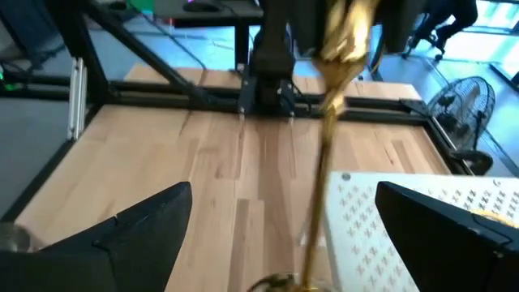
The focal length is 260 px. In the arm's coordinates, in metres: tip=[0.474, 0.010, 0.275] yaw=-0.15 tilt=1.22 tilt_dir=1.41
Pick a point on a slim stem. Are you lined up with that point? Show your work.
Slim stem: pixel (325, 169)
Where the gripper would land if lowered straight down: below the picture
Error right in the picture ≈ 0.013 m
Error up in the picture ≈ 0.001 m
Picture right, in the arm's axes = (cos(yaw), sin(yaw)) = (cos(-0.15), sin(-0.15)) = (0.989, -0.149)
Picture up, in the arm's axes = (-sin(yaw), cos(yaw)) = (0.149, 0.989)
Move = error right · picture right + error up · picture up = 0.013 · (0.989, -0.149) + 0.001 · (0.149, 0.989) = (0.013, -0.001) m
Target = tip + move = (0.474, 0.010) + (0.013, -0.001) = (0.487, 0.009) m
Distance to move = √(0.013² + (-0.001)²) = 0.013 m
Lined up (within 0.02 m)? 0.013 < 0.02, so yes
